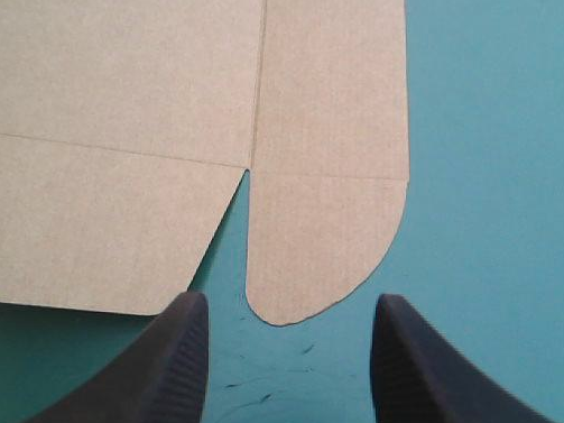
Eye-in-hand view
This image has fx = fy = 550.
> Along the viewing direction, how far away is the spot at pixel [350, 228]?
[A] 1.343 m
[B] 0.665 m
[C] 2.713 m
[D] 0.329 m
[D] 0.329 m
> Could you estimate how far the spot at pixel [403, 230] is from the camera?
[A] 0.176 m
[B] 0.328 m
[B] 0.328 m
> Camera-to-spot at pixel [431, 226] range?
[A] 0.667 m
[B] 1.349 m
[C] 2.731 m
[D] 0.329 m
[D] 0.329 m
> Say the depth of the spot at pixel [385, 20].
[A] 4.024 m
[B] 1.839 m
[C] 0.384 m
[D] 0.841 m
[C] 0.384 m
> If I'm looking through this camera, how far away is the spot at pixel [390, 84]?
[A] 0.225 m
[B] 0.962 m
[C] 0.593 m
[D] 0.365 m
[D] 0.365 m
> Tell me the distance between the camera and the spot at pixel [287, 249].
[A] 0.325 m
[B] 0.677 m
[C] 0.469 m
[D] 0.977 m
[A] 0.325 m
